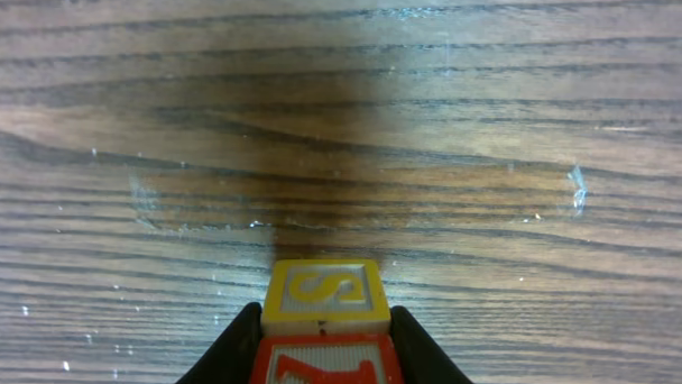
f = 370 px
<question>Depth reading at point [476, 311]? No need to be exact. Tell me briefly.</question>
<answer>The estimated depth of point [476, 311] from the camera is 119 millimetres.</answer>
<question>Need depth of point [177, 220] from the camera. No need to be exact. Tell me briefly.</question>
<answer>Looking through the camera, point [177, 220] is about 106 millimetres away.</answer>
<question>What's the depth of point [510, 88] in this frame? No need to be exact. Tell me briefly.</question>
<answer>Measured from the camera, point [510, 88] is 99 millimetres away.</answer>
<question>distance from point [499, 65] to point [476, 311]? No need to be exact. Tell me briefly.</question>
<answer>Going straight from point [499, 65] to point [476, 311] covers 76 millimetres.</answer>
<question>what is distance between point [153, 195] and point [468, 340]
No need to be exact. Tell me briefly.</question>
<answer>A string stretched from point [153, 195] to point [468, 340] would measure 110 millimetres.</answer>
